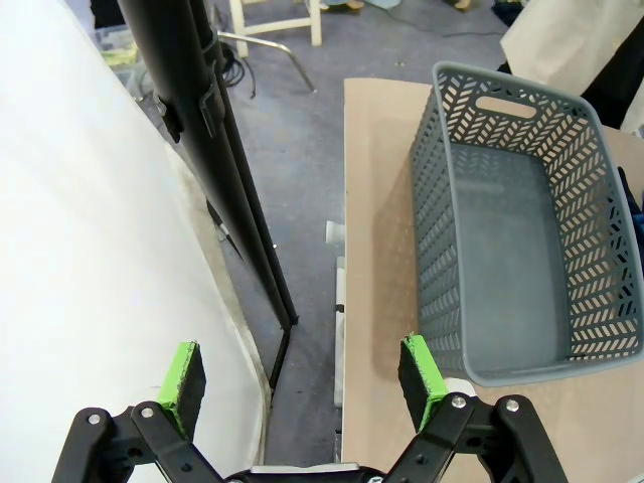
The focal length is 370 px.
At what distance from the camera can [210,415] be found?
656 mm

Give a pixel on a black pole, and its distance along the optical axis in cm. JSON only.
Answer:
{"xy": [222, 151], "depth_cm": 20.1}

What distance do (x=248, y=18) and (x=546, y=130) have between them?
185.8 centimetres

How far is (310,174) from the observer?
1428mm

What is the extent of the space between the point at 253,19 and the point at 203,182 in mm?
1936

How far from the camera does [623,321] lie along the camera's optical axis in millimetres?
277

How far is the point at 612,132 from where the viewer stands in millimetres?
489

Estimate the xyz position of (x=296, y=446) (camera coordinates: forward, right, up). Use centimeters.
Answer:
(108.6, -8.3, -67.0)

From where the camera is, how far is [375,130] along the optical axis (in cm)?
44.2

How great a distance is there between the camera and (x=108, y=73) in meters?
0.912

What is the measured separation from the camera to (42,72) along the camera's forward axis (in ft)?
1.539

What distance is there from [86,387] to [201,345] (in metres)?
0.439

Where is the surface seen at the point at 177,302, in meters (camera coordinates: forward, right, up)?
(0.733, -0.306, -0.124)

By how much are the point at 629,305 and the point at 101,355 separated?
0.601m

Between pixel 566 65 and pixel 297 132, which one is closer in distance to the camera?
pixel 566 65

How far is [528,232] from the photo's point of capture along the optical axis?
0.403 meters

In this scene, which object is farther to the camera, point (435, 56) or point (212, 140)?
point (435, 56)
